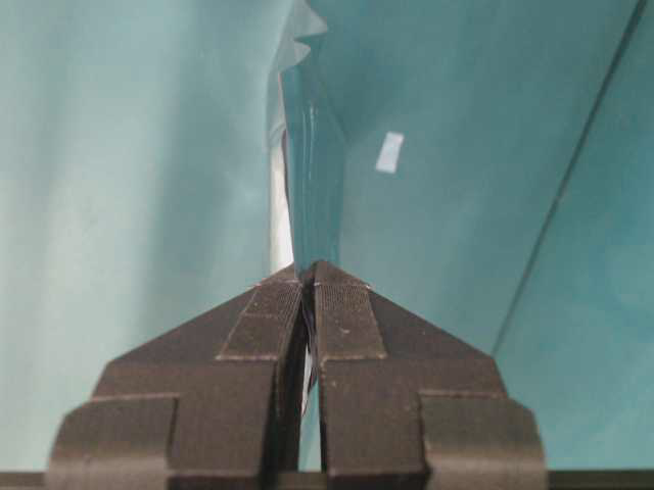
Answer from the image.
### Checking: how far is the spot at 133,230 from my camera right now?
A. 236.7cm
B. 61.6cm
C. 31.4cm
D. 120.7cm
C. 31.4cm

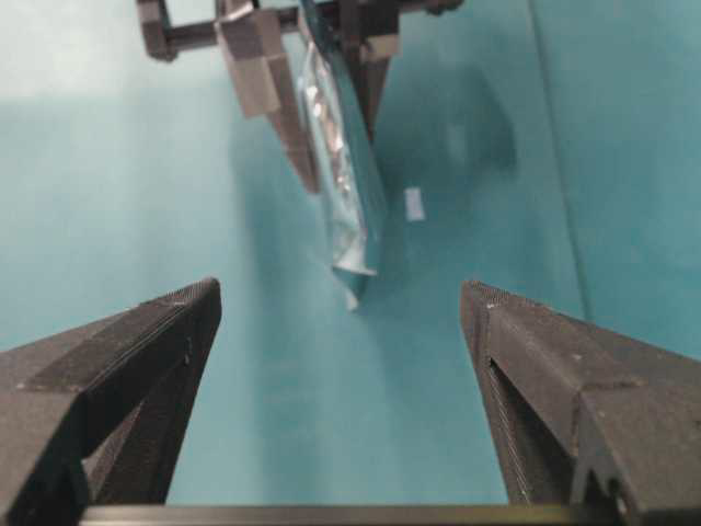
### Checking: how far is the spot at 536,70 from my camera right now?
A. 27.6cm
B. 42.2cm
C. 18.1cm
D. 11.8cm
B. 42.2cm

